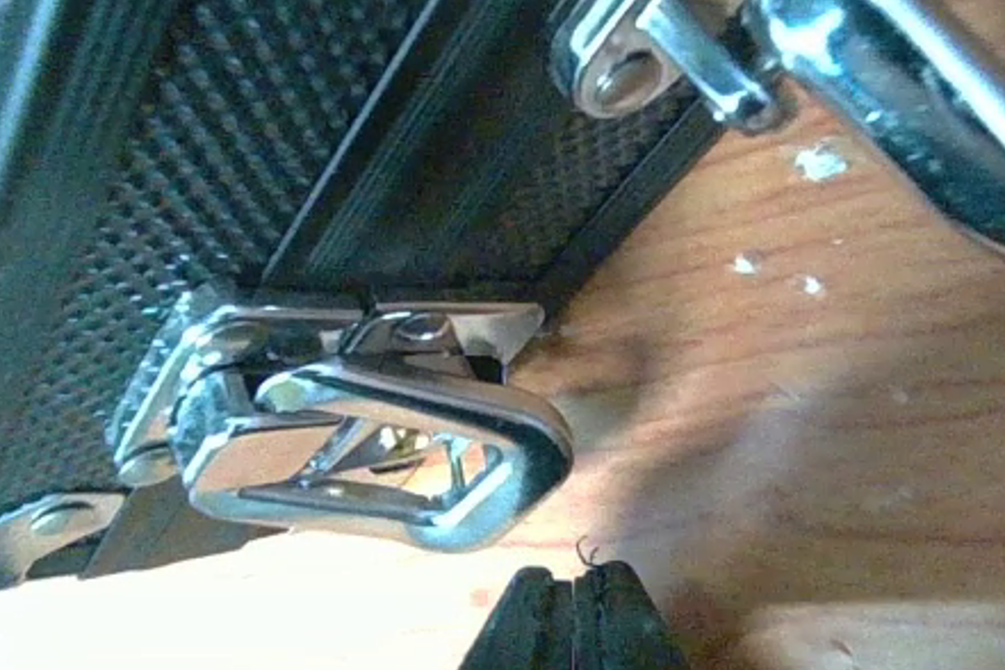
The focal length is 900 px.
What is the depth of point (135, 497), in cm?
9.3
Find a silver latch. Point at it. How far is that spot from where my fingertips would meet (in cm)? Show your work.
Where the fingertips would meet: at (571, 615), depth ≈ 9.5 cm
Silver latch: at (299, 413), depth ≈ 7.7 cm
Forward = object depth - fingertip depth = 7.7 - 9.5 = -1.8 cm
Right of the fingertips ≈ -2.4 cm
Down from the fingertips ≈ -2.4 cm
Distance = √(forward² + right² + down²) = √((-1.8)² + (-2.4)² + (-2.4)²) = 3.8 cm
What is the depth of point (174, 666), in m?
0.188
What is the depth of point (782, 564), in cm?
8.7
